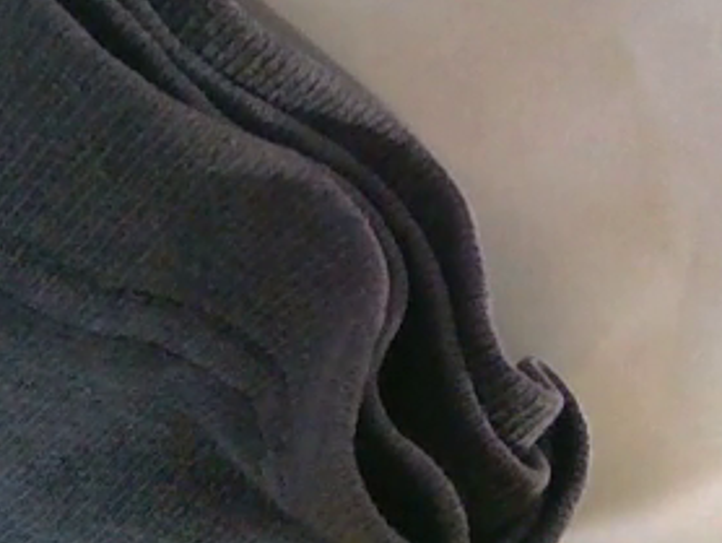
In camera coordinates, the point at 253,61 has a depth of 8 cm.
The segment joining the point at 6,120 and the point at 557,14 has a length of 4 cm.
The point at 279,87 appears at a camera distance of 8 cm.
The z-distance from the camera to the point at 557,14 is 7 cm.
